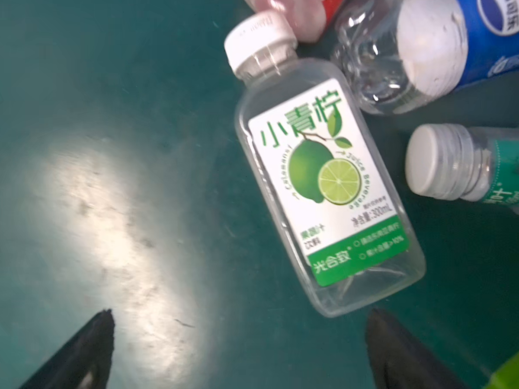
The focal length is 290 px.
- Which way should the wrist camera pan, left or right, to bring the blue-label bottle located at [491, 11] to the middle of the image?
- right
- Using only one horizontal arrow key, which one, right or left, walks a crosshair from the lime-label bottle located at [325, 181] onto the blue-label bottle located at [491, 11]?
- right
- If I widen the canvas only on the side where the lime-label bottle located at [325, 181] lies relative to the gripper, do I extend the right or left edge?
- right
